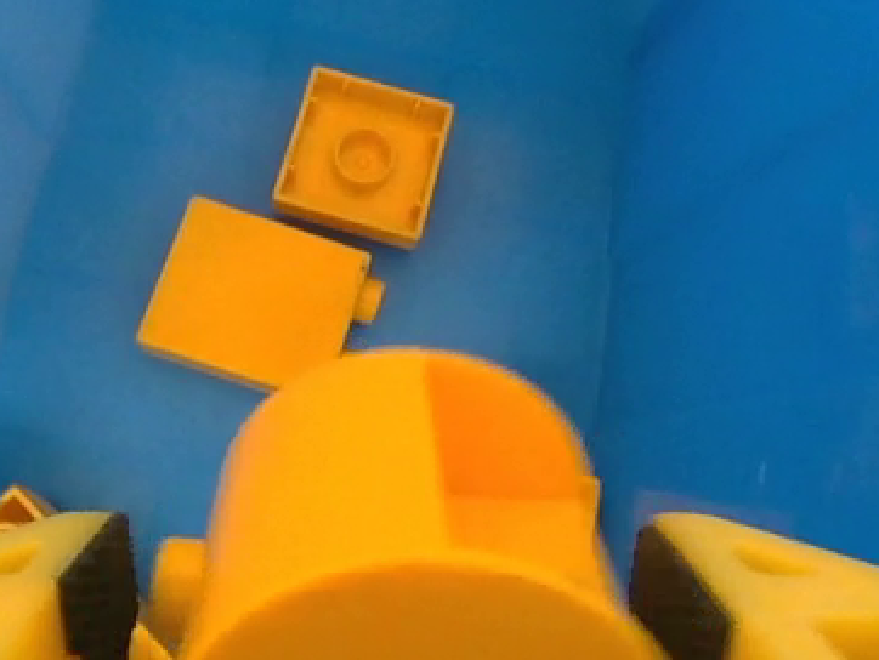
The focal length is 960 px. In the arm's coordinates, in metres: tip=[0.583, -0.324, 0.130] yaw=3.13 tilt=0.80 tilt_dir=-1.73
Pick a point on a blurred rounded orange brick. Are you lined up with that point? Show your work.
Blurred rounded orange brick: pixel (409, 569)
Going straight down, the gripper lands at: (381, 559)
Error right in the image ≈ -0.003 m
Error up in the image ≈ 0.000 m
Image right, in the arm's axes = (cos(yaw), sin(yaw)) = (cos(3.13), sin(3.13)) = (-1.000, 0.012)
Image up, in the arm's axes = (-sin(yaw), cos(yaw)) = (-0.012, -1.000)
Move = error right × image right + error up × image up = -0.003 × (-1.000, 0.012) + 0.000 × (-0.012, -1.000) = (0.003, 0.000) m
New position = tip + move = (0.583, -0.324) + (0.003, 0.000) = (0.586, -0.324) m
Length of the move = √(0.003² + 0.000²) = 0.003 m
Lined up (within 0.02 m)? 0.003 < 0.02, so yes
